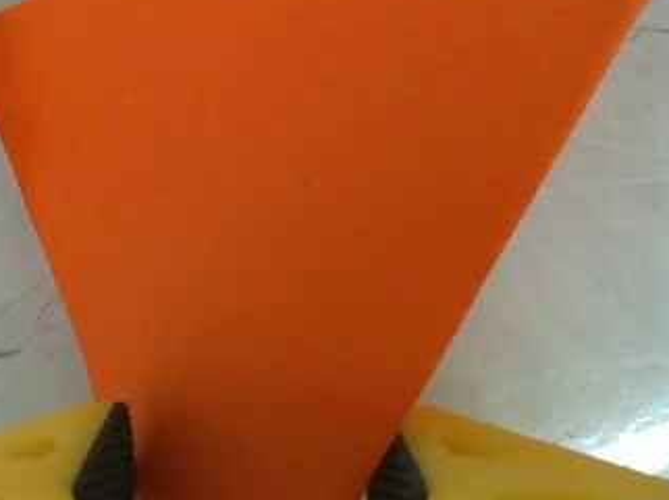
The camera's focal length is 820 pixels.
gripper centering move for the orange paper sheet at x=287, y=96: Right: 5 mm, up: 35 mm
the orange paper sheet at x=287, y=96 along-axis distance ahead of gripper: 19 mm
